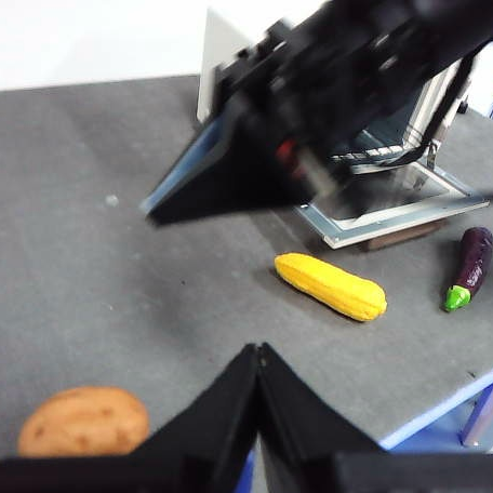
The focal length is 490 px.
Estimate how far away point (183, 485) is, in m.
0.055
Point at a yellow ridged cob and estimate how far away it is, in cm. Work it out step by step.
Position in the image: (350, 294)
Endpoints: (275, 264), (385, 309)
Apparent size = √((385 − 275)² + (309 − 264)²) = 119 px
Physical size ≈ 13.3 cm
Depth = focal length × physical size ÷ apparent size = 490 × 13.3 ÷ 119 = 54.8 cm
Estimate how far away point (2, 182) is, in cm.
62.7
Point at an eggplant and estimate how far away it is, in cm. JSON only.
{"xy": [478, 243], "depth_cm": 64.6}
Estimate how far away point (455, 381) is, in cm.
51.7
